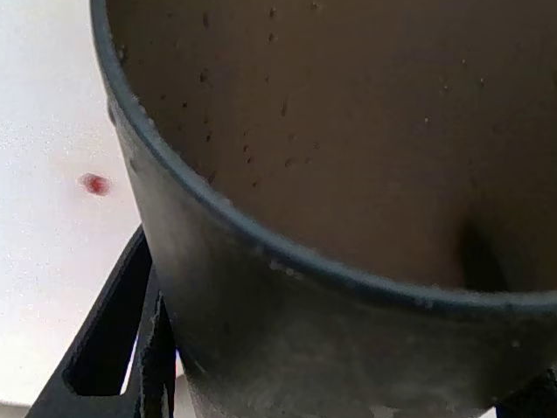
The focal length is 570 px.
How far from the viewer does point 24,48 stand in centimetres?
17.0

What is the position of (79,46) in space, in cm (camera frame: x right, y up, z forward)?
(-5.9, 4.8, 17.3)

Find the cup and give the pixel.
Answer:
(412, 187)

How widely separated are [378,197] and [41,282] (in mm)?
137

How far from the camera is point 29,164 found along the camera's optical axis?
0.191m

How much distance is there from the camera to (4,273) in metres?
0.219

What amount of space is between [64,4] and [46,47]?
0.014 meters

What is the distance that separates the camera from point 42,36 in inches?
6.64

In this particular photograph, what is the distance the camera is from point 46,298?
0.227 m

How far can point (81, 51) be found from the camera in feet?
0.571

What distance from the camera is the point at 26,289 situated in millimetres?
224

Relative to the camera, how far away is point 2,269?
218 mm

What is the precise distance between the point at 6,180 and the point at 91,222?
3.2 centimetres

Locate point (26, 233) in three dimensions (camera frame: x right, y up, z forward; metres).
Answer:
(-0.092, -0.009, 0.208)
